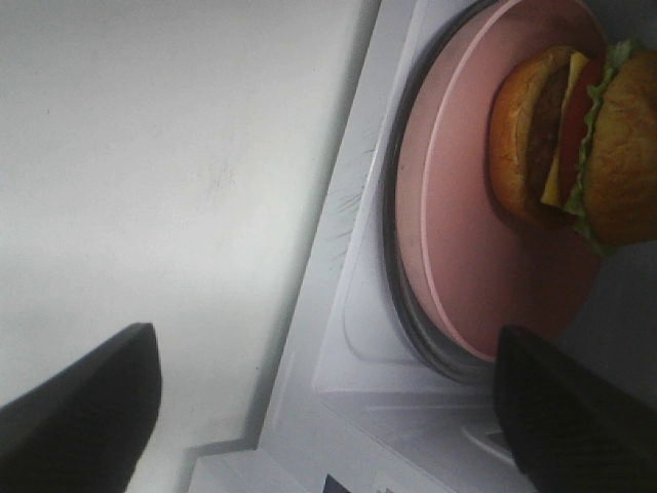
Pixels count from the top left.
Query: From where the camera stands, is the burger at (575, 144) or the plate at (462, 236) closer?
Result: the burger
Query: Say whether the surface at (541, 473) sits closer to the lens than the surface at (236, 176) does. (yes/no)
Result: yes
Query: Compare the surface at (235, 34) with the surface at (6, 51): which one is closer to the camera?
Result: the surface at (6, 51)
Query: Camera distance of the surface at (112, 184)? Answer in meters.
Result: 0.223 m
Query: What's the depth of the surface at (543, 399) in this frame? Answer in meters.
Result: 0.100 m
Query: Distance of the burger at (575, 144) relative to the plate at (462, 236)? Answer in meters.
Result: 0.077 m
